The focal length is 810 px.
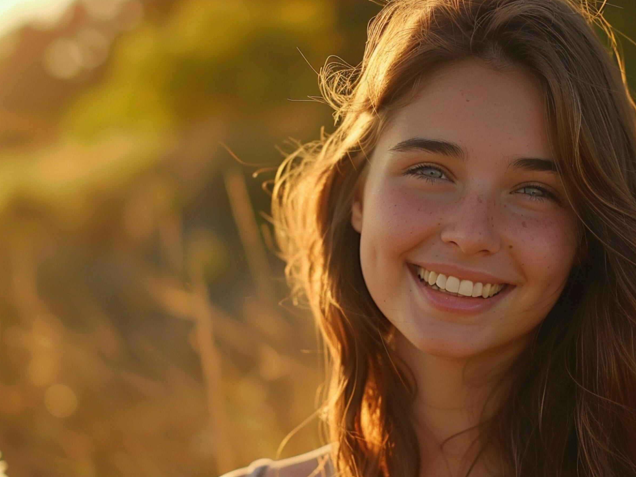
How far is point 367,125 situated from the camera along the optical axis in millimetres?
2215

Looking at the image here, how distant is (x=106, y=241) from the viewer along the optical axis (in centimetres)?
808

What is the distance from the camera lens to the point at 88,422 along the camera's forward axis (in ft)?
12.8

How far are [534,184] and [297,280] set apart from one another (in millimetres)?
1165

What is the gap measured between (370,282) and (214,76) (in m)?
7.21

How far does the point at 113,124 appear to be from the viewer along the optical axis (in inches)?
376

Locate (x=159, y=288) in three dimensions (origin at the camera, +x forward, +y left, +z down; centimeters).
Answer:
(406, 78, 25)

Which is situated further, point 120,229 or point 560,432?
point 120,229

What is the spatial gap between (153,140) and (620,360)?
24.7 ft

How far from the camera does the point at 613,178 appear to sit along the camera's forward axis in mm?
1904

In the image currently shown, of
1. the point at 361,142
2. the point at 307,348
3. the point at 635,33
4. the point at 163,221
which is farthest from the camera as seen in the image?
the point at 635,33

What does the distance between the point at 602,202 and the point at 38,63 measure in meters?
8.39

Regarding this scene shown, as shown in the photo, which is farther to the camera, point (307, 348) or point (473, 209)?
point (307, 348)

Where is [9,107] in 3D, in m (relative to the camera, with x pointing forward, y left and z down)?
(8.98, 3.33, -1.42)

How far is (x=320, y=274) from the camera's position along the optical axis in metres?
2.47

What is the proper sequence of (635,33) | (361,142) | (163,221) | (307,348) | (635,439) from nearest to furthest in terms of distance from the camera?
(635,439) < (361,142) < (163,221) < (307,348) < (635,33)

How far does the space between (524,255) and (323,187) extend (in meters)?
0.79

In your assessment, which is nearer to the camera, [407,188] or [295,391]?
[407,188]

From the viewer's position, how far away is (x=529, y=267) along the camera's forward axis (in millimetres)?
1869

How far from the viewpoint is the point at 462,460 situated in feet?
6.82

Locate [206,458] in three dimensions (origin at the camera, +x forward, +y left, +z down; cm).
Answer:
(394, 54, 106)

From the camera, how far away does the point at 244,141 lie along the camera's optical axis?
8.44 meters

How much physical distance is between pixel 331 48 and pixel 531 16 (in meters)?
6.24
